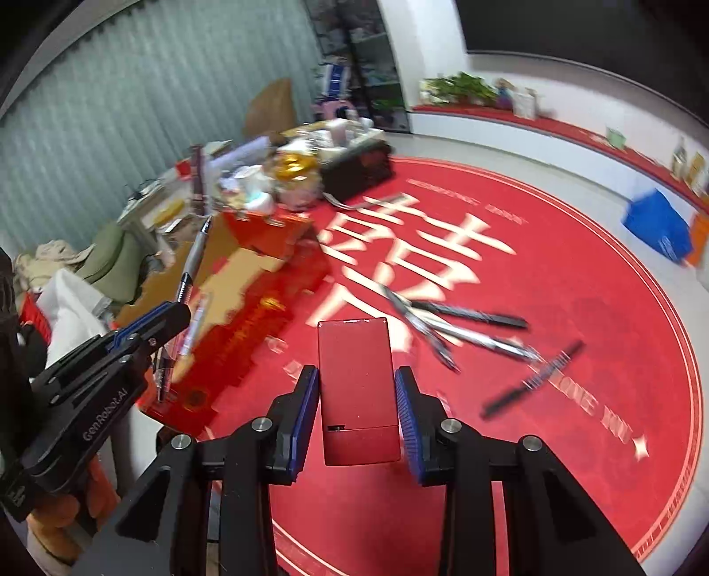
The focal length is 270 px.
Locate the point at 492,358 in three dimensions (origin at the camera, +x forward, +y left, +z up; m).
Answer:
(0.244, -0.134, -0.055)

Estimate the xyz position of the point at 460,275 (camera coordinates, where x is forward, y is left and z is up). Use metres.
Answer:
(0.324, -0.129, 0.035)

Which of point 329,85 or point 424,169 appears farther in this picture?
point 329,85

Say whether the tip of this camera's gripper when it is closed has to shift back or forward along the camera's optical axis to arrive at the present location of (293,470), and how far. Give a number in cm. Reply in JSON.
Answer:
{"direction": "back", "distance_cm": 6.5}

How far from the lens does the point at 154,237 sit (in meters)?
1.185

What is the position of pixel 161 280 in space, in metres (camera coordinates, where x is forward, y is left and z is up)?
(0.386, 0.339, 0.040)

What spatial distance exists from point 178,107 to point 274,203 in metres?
2.000

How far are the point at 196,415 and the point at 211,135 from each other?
2379mm

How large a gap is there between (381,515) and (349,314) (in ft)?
0.732

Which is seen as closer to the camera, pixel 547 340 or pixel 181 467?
pixel 181 467

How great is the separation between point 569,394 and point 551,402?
0.023m

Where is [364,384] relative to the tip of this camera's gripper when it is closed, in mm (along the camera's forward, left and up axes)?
(-11, -2, 0)

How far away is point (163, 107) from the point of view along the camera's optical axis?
1.313m

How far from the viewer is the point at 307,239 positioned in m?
0.322

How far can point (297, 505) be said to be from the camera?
0.194 metres

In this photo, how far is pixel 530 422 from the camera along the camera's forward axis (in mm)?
192

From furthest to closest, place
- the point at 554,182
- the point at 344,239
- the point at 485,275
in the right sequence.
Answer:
the point at 554,182
the point at 344,239
the point at 485,275

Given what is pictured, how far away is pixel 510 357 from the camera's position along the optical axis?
0.238 meters

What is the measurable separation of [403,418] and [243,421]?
0.784 ft

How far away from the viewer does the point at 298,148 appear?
0.561 m

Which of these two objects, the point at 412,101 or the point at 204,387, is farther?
the point at 412,101

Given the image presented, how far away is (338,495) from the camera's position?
0.196m

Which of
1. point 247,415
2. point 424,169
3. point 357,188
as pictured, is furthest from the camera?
point 424,169

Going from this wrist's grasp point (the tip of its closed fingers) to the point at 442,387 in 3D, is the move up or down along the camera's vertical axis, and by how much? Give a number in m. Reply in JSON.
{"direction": "down", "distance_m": 0.042}

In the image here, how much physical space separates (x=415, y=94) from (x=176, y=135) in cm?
194.1

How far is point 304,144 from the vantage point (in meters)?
0.567

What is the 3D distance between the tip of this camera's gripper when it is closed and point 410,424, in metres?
0.050
